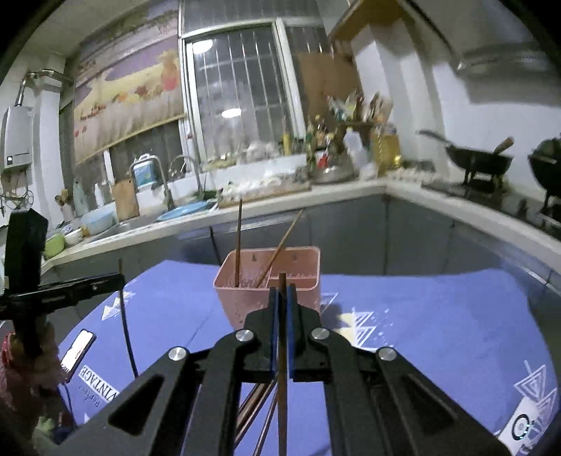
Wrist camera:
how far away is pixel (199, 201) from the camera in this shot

Roughly 43.5 inches.

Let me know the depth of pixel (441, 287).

That's 14.2 inches.

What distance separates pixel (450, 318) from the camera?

10.9 inches or so.

